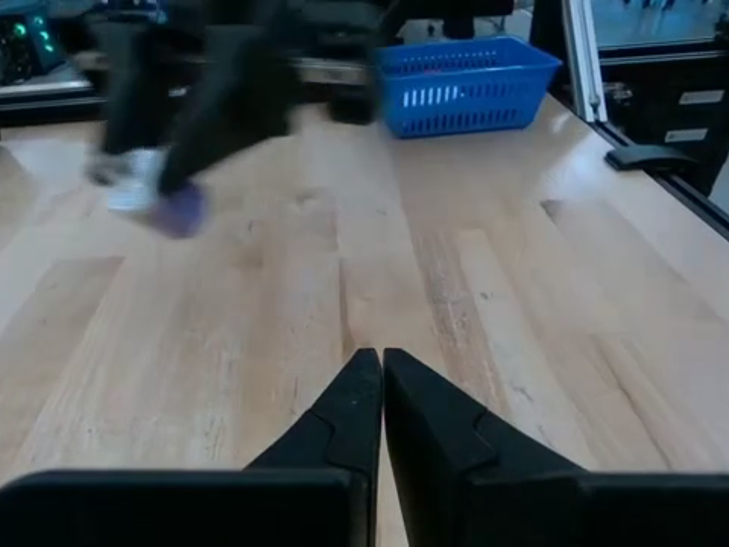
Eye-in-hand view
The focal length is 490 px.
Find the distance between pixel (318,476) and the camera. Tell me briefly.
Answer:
Close to 3.5 centimetres.
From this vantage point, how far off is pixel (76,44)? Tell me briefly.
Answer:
Depth: 24.7 centimetres.
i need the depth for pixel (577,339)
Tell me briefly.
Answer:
24.2 centimetres.
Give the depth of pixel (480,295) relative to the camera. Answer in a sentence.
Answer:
It's 27.1 centimetres away.
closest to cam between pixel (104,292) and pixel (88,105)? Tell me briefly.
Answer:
Pixel (104,292), I think.
